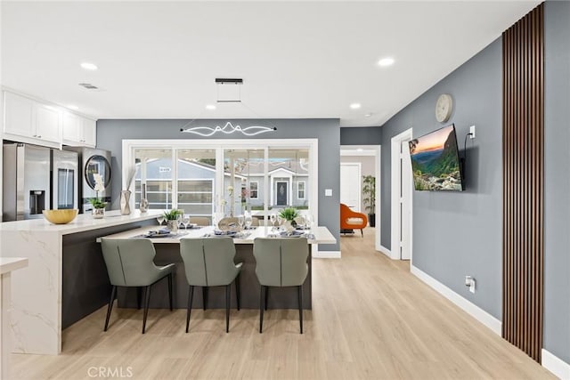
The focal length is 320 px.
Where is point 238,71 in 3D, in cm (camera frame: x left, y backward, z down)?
(51, -348, -129)

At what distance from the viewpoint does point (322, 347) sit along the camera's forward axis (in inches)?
97.4

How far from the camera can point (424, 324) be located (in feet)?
9.55

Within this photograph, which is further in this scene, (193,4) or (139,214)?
(139,214)

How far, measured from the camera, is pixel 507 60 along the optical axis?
2.58 metres

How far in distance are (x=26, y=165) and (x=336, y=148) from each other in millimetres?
4542

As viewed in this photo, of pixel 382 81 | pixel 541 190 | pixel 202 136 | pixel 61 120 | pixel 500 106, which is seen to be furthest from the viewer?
pixel 202 136

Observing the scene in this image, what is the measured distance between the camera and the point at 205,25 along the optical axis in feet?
8.21

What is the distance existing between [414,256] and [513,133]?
263cm

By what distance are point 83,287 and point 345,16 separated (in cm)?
326

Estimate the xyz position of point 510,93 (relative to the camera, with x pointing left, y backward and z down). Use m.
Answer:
(-1.78, -2.53, -0.76)

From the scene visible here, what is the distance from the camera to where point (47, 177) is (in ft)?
14.2

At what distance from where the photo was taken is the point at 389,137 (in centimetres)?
593

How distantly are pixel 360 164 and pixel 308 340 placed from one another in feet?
27.1

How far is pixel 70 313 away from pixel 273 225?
202 cm

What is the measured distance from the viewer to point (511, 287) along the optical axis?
2.51m

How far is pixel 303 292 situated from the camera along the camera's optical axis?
3.24m

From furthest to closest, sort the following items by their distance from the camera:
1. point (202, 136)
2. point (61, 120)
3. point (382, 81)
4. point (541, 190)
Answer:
point (202, 136)
point (61, 120)
point (382, 81)
point (541, 190)

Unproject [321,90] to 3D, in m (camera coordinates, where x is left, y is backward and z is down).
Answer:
(-0.47, -4.14, -1.29)

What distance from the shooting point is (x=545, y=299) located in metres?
2.18

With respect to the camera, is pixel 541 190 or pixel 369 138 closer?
pixel 541 190

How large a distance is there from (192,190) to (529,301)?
17.2ft
